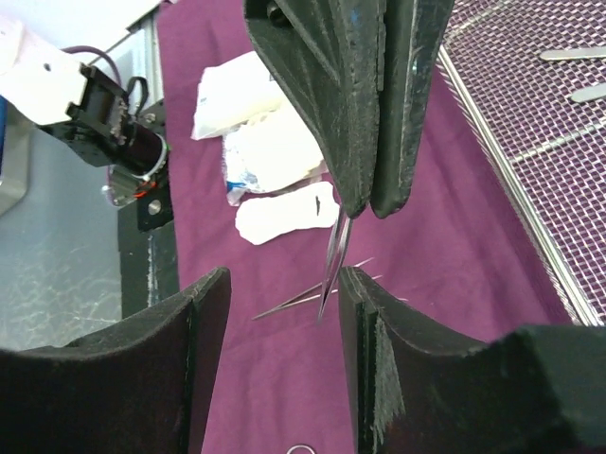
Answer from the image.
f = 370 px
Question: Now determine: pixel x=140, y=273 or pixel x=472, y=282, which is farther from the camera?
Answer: pixel x=140, y=273

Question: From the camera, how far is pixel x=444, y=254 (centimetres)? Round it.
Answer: ~30 cm

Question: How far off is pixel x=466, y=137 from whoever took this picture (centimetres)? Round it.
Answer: ~32 cm

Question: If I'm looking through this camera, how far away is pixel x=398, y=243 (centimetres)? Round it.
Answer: ~32 cm

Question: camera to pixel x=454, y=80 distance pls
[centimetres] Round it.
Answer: ~34 cm

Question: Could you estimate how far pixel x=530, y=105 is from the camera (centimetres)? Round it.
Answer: ~30 cm

